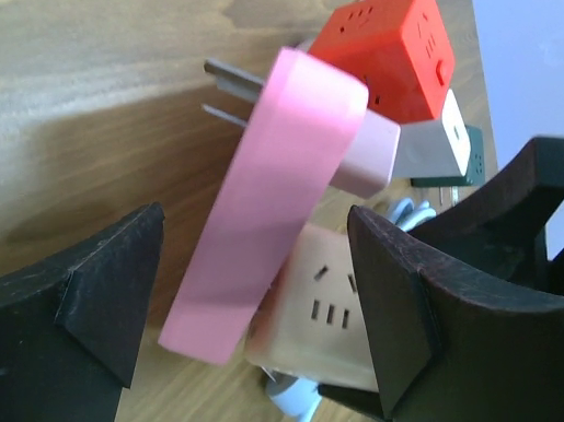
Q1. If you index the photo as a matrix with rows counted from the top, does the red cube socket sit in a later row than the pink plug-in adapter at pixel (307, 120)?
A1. No

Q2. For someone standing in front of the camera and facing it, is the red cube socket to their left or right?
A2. Left

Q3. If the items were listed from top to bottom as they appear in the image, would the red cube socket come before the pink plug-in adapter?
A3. Yes

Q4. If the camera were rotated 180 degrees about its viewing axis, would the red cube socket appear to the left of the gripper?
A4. Yes

